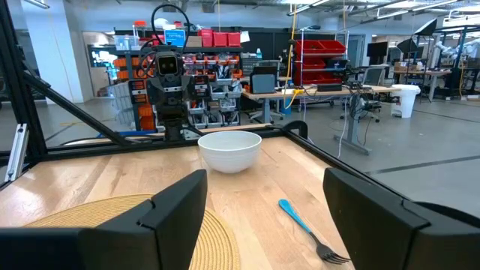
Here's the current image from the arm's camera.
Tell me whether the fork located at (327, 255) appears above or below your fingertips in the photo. below
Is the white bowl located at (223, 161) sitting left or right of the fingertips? left
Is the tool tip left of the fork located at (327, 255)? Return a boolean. true
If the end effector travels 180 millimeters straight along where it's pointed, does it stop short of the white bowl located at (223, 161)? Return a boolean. true
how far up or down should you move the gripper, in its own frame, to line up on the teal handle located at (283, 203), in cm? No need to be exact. down by 21 centimeters
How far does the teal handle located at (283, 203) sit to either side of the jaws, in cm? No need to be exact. right by 6 centimeters
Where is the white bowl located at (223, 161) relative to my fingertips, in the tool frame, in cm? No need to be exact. left by 5 centimeters, then down by 18 centimeters, then forward by 37 centimeters
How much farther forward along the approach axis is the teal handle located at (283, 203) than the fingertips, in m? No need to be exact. 0.27 meters
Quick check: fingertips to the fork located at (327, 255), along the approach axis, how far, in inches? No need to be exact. 6 inches
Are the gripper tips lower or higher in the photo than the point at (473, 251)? higher
